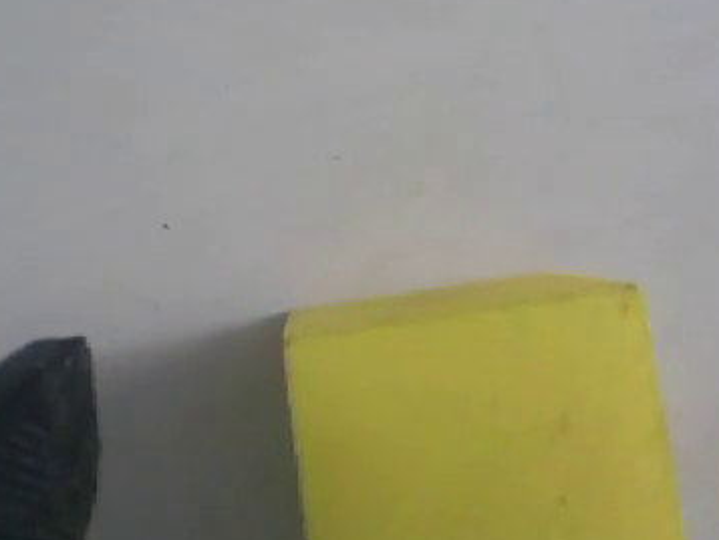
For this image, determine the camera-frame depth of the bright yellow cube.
Around 0.160 meters

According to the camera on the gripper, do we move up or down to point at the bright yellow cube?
Down

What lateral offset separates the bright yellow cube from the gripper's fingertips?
Right: 0.009 meters

